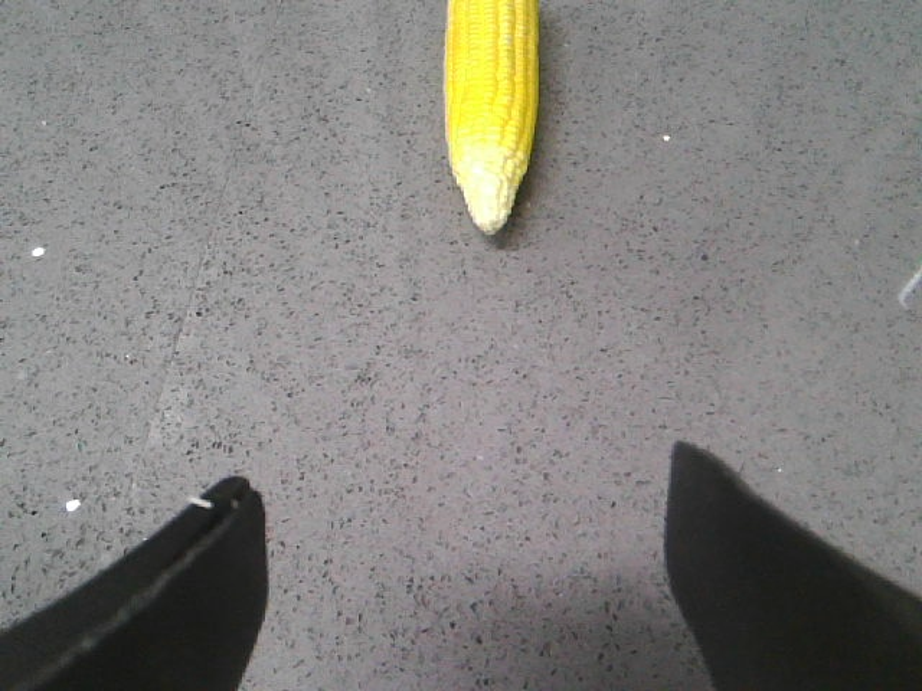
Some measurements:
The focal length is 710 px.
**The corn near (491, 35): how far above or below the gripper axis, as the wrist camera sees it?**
up by 8.3 centimetres

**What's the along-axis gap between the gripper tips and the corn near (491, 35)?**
28.5 centimetres

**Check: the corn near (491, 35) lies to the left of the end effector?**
no

